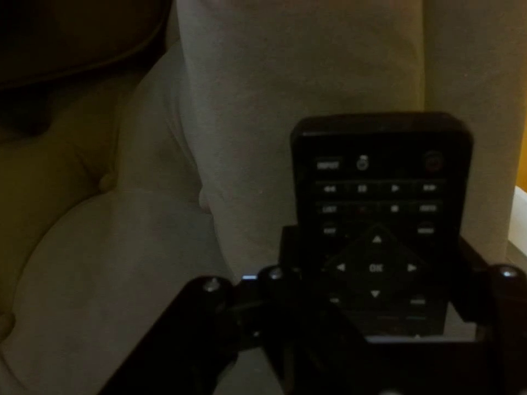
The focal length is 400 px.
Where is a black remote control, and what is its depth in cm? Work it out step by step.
Location: (382, 162)
Opposite edges: (298, 224), (459, 224)
Span in pixels = 459 - 298 = 161 px
Real span ~ 5.4 cm
Depth = focal length * real span / span in pixels = 400 * 5.4 / 161 = 13.4 cm
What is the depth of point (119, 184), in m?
0.303
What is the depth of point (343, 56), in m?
0.141
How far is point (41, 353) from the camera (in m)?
0.230
